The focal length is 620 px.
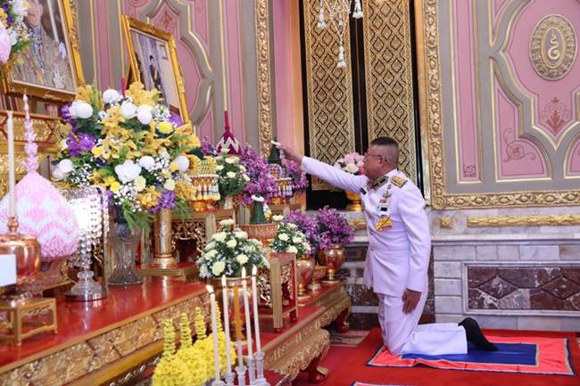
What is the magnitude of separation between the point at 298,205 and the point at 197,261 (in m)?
2.00

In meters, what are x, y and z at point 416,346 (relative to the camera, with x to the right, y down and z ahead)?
(0.86, 1.05, 4.21)

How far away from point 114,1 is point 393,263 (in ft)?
11.1

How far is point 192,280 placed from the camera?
339 centimetres

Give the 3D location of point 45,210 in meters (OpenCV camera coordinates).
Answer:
(-0.80, 0.06, 2.02)

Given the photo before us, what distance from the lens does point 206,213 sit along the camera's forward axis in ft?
11.3

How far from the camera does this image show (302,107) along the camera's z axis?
5953mm

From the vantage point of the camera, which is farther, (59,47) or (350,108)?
(350,108)

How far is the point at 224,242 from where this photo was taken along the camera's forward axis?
10.1 feet

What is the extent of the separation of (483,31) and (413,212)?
1.96 m

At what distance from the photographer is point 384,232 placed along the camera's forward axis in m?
4.38

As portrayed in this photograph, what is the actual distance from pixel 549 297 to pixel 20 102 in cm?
408

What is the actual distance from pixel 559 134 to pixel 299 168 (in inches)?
84.5

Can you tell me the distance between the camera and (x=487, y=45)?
518 cm

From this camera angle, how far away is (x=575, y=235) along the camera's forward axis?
4.82m

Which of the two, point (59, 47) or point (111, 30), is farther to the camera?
point (111, 30)

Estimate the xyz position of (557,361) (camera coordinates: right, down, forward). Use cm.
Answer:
(173, 109, 399)

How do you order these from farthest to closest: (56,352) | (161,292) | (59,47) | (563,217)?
(563,217)
(59,47)
(161,292)
(56,352)

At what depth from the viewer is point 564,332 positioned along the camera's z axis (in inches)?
190

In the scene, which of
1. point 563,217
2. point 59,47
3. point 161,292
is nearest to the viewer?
point 161,292

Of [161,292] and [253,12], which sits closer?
[161,292]

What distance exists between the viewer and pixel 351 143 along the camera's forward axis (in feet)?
18.9

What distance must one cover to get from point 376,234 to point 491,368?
1.18m
